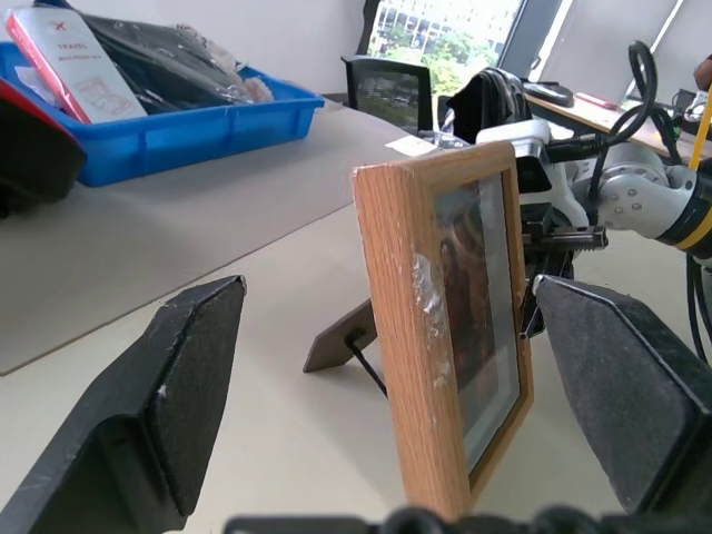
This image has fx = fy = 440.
[INFO] relative depth the point at [493, 214] wrt the point at [443, 460]: 0.06 meters
[INFO] the point at [165, 204] farther than the point at [214, 319] by: 0.31 meters
[INFO] the point at [223, 86] z-depth: 0.53 meters
[INFO] depth to the point at [349, 472]: 0.22 meters
[INFO] the point at [279, 397] camera range: 0.25 meters
